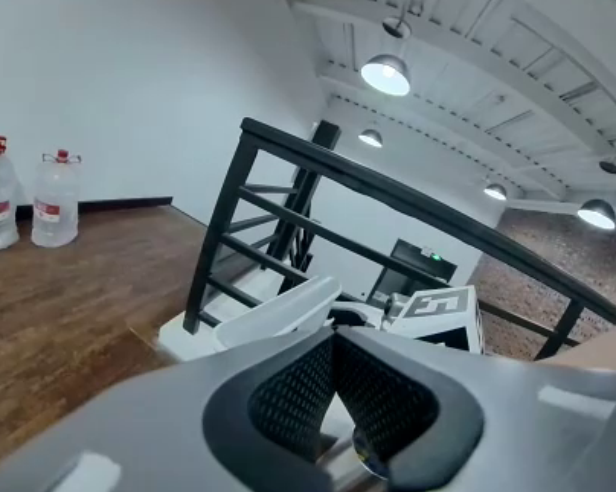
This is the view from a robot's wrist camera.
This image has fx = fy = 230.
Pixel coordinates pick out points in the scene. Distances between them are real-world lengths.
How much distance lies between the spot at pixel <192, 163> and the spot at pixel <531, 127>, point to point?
474.5 cm
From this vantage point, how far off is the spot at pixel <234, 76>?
203.4 cm
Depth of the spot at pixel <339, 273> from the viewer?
636.0 cm
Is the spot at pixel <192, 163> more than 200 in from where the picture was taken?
no
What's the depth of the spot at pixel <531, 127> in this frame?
228.9 cm
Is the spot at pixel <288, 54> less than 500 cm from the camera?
yes
